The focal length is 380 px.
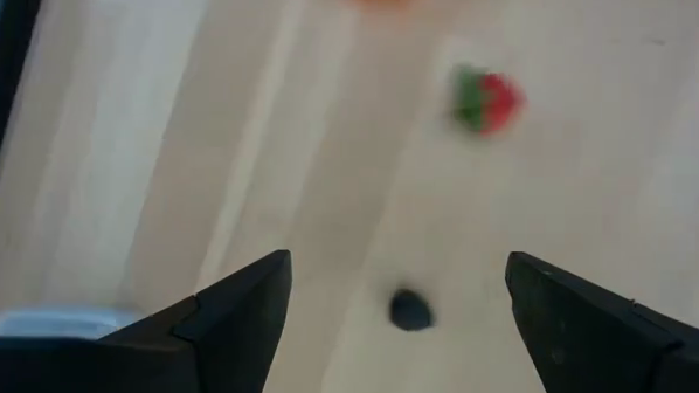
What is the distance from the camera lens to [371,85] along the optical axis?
218 millimetres

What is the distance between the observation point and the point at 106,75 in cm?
23.1

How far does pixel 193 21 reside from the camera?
226mm

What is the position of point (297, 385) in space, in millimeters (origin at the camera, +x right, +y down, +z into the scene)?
(-31, 114, 226)

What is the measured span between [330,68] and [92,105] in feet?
0.477

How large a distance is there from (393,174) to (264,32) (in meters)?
0.112

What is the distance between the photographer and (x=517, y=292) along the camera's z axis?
97mm

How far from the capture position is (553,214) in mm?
211

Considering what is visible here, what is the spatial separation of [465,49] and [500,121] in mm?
49

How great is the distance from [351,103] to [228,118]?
0.073 metres

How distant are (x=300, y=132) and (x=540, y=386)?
20.4 cm

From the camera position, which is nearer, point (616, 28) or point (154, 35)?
point (616, 28)

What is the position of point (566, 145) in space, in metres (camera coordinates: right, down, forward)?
(0.123, -0.029, 0.210)

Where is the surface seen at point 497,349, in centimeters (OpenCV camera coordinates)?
(8.6, 8.9, 21.5)

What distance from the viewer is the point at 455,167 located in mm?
215

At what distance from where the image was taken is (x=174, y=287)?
23.1 centimetres

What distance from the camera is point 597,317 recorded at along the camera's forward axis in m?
0.068

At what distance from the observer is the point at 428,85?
21.5 cm

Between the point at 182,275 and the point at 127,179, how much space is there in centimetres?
6.7

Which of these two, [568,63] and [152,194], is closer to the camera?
[568,63]
